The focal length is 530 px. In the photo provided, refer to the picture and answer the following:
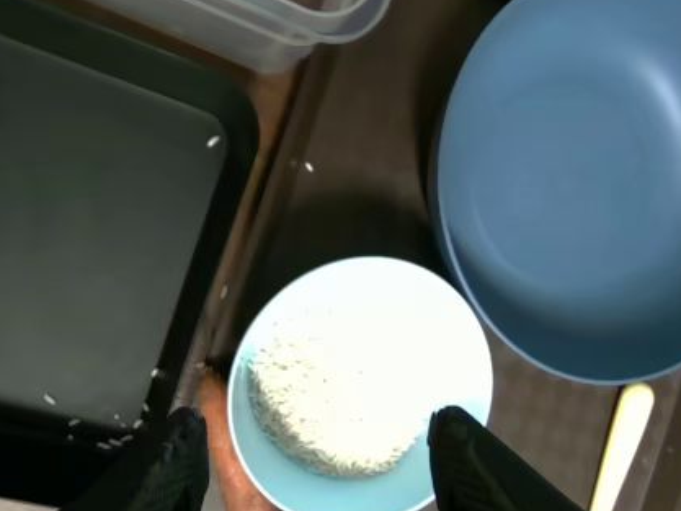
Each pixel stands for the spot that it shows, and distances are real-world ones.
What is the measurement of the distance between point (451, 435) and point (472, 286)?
0.644 feet

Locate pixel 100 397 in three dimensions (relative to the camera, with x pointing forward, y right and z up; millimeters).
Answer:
(244, -113, -67)

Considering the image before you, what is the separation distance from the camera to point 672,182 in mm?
316

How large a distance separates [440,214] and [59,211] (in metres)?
0.172

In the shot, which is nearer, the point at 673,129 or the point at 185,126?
the point at 185,126

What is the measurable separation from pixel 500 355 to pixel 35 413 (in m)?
0.240

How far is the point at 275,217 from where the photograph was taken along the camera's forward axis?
262mm

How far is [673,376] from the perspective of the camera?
33.8cm

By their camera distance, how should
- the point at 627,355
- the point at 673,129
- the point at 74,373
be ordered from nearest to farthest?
the point at 74,373 < the point at 627,355 < the point at 673,129

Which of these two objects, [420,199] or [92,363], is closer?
[92,363]

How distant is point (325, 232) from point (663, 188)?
8.05 inches

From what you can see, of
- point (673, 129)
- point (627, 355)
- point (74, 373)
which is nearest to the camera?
point (74, 373)

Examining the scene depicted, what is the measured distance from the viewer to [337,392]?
265 millimetres

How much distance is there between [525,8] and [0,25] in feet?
0.770

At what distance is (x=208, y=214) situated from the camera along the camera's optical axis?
0.828ft

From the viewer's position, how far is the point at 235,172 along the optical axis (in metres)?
0.251

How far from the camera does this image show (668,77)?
0.984ft

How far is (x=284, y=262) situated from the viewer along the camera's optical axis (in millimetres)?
265

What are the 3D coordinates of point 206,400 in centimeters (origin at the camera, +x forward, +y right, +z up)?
(24.4, -6.2, -6.7)

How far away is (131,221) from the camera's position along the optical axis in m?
0.243

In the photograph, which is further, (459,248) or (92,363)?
(459,248)

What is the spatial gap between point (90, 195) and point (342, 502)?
0.610 ft

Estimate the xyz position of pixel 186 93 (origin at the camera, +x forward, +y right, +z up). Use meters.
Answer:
(0.244, -0.072, 0.076)
